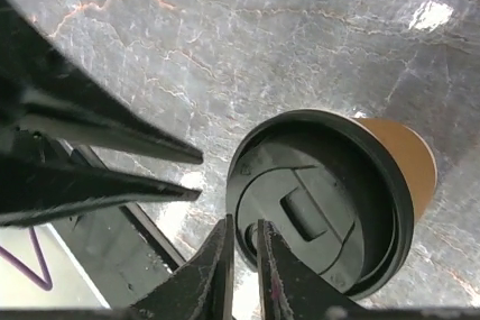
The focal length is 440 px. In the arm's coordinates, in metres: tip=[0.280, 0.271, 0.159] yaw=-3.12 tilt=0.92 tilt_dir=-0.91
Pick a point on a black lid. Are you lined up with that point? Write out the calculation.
Black lid: at (312, 173)
Spot straight below the gripper: (300, 207)
Error right in the image ≈ 0.006 m
Error up in the image ≈ 0.015 m
Image right, in the arm's axes = (cos(yaw), sin(yaw)) = (cos(-3.12), sin(-3.12)) = (-1.000, -0.022)
Image up, in the arm's axes = (-sin(yaw), cos(yaw)) = (0.022, -1.000)
Move = error right × image right + error up × image up = 0.006 × (-1.000, -0.022) + 0.015 × (0.022, -1.000) = (-0.006, -0.015) m
Target = tip + move = (0.280, 0.271) + (-0.006, -0.015) = (0.274, 0.256) m
Distance to move = √((-0.006)² + (-0.015)²) = 0.016 m
Lined up (within 0.02 m)? 0.016 < 0.02, so yes
